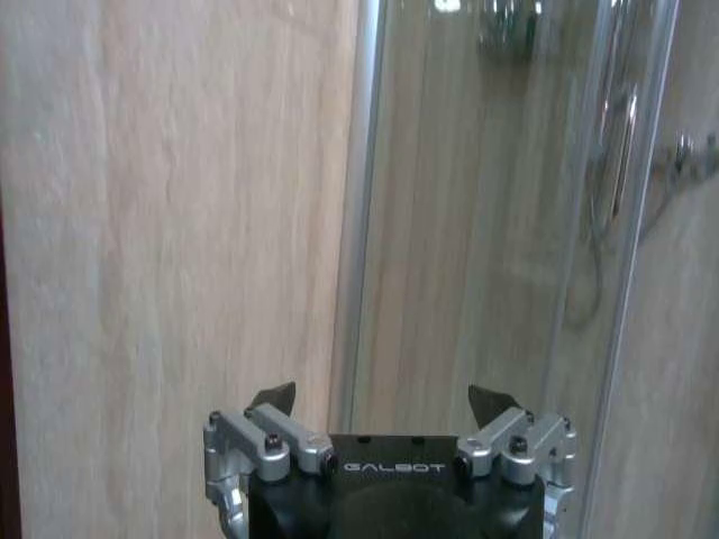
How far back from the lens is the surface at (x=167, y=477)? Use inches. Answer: Roughly 18.1 inches.
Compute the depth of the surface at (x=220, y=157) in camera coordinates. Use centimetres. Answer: Roughly 46.3 centimetres.
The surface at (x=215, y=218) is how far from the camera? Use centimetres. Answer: Roughly 46.8 centimetres.
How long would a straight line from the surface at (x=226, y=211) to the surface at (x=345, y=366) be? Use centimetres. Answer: Roughly 32.7 centimetres.
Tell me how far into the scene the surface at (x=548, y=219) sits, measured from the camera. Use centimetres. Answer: Roughly 54.3 centimetres.
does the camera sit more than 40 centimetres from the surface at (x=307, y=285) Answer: Yes.
